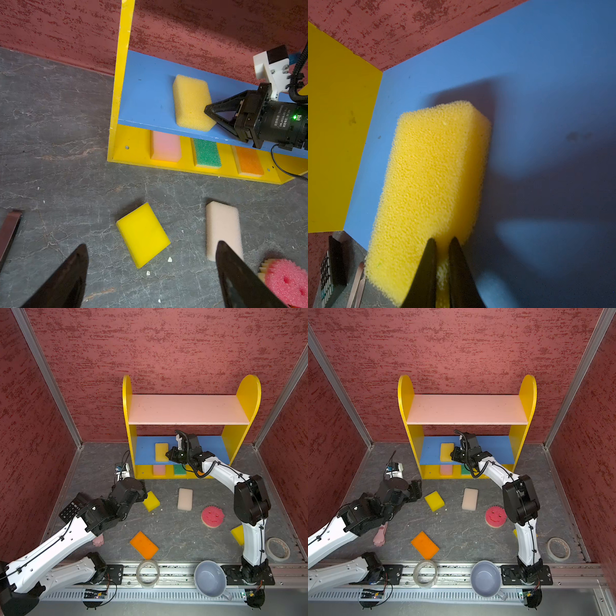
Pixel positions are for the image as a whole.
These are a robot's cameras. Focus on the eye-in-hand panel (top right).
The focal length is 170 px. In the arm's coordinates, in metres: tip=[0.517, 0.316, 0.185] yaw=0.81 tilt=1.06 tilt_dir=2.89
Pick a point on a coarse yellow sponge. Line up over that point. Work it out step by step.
Coarse yellow sponge: at (431, 173)
Spot straight below the gripper: (459, 244)
Gap right in the picture ~ 0.002 m
Gap up in the picture ~ 0.037 m
Picture right, in the arm's axes = (cos(yaw), sin(yaw)) = (cos(0.81), sin(0.81)) = (0.689, 0.724)
Picture up, in the arm's axes = (-sin(yaw), cos(yaw)) = (-0.724, 0.689)
Move = gap right * picture right + gap up * picture up = 0.002 * (0.689, 0.724) + 0.037 * (-0.724, 0.689) = (-0.025, 0.027) m
Goal = tip + move = (0.517, 0.316) + (-0.025, 0.027) = (0.492, 0.343) m
Length of the move = sqrt((-0.025)**2 + 0.027**2) = 0.037 m
Already lined up (within 0.02 m)? 0.037 >= 0.02, so no
